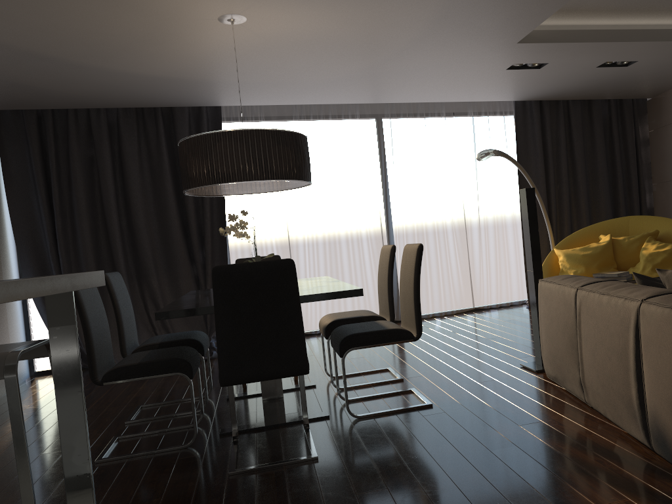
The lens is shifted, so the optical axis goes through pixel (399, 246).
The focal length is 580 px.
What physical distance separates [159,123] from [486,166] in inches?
151

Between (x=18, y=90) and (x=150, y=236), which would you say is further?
(x=150, y=236)

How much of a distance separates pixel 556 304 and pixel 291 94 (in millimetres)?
3497

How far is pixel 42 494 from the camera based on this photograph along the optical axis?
264 cm

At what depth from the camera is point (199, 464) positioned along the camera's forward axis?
2.82m

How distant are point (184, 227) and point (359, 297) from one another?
81.7 inches

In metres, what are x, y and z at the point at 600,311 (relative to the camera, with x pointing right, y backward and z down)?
(0.96, -2.75, 0.31)

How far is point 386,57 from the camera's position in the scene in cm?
476

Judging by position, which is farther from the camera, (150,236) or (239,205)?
(239,205)

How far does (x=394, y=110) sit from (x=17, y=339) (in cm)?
456

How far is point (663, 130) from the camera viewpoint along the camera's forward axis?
733cm

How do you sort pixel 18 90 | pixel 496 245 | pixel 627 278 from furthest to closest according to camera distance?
1. pixel 496 245
2. pixel 18 90
3. pixel 627 278

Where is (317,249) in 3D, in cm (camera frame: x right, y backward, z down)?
(-94, -660, 3)

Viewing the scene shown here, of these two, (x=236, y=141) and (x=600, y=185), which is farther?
(x=600, y=185)

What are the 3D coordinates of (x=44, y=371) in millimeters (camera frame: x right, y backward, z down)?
(-3503, -5692, 1237)

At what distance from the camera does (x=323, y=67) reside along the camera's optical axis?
15.9 ft

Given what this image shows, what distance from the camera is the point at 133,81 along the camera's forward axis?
4.76m

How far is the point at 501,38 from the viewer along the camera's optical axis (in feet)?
15.0

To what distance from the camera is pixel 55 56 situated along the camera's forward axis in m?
4.02

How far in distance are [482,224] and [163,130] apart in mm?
3828

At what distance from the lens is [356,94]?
5.88 meters

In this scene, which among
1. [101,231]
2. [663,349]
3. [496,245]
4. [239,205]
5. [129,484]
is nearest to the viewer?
[663,349]

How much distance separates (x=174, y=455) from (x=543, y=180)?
212 inches
